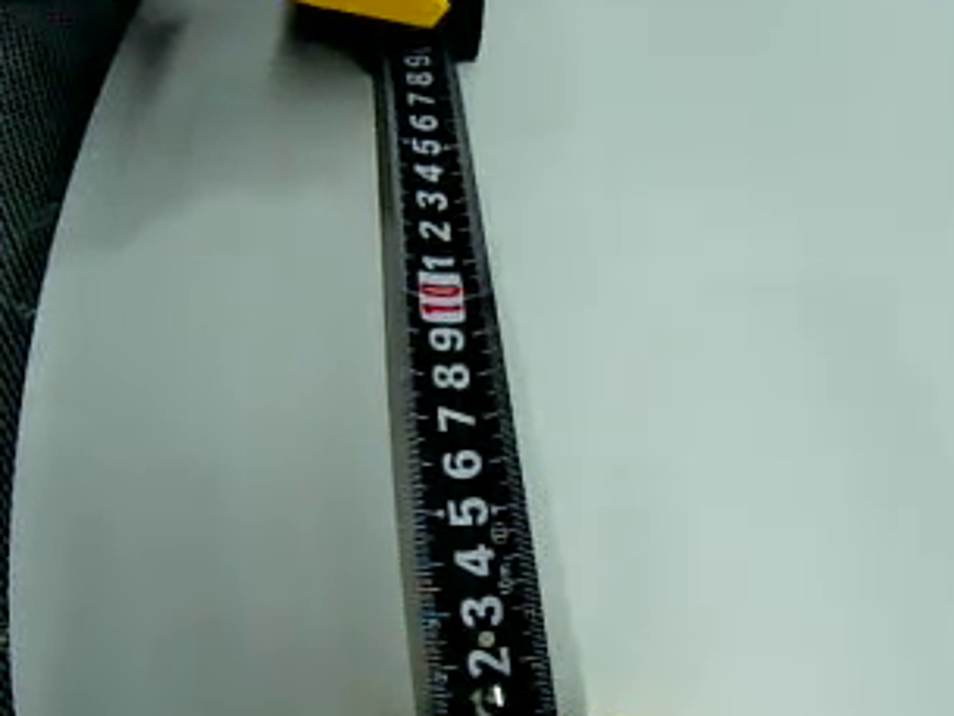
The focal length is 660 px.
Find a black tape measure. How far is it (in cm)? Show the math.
Location: (473, 567)
Edges: (399, 417), (507, 402)
Apparent size = sqrt((507 - 399)^2 + (417 - 402)^2) = 109 px
Physical size ≈ 2.1 cm
Distance = focal length * physical size / apparent size = 660 * 2.1 / 109 = 12.7 cm
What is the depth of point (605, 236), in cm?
16.9
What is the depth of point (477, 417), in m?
0.128
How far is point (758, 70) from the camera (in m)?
0.192
